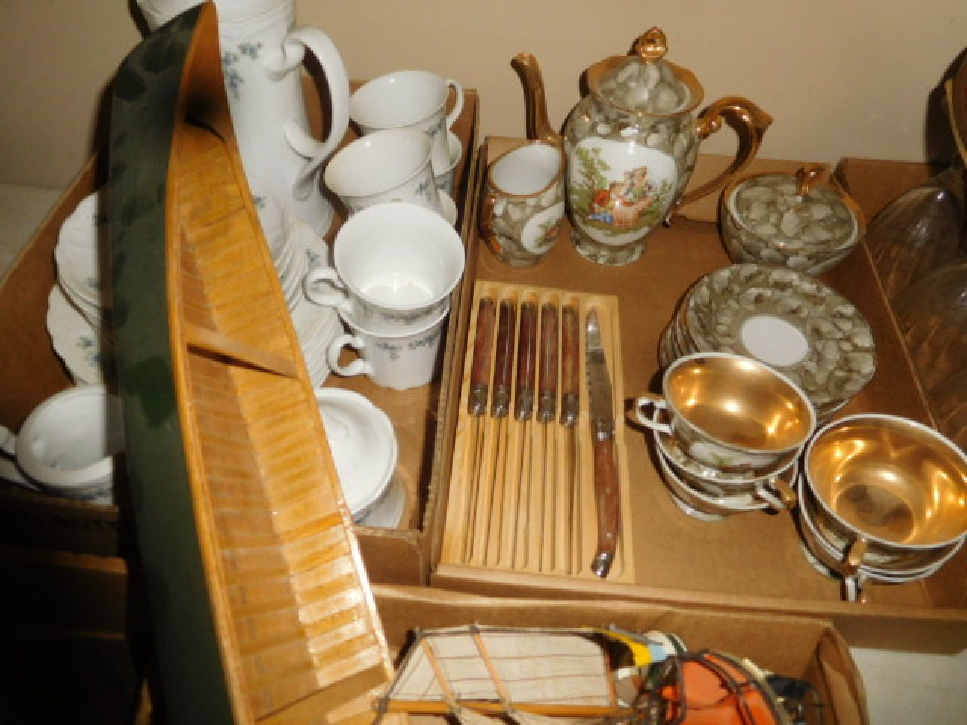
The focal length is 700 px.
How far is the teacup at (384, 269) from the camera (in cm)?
49.0
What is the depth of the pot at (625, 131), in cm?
58.6
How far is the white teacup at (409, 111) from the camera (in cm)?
61.5
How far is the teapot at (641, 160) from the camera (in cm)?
58.6
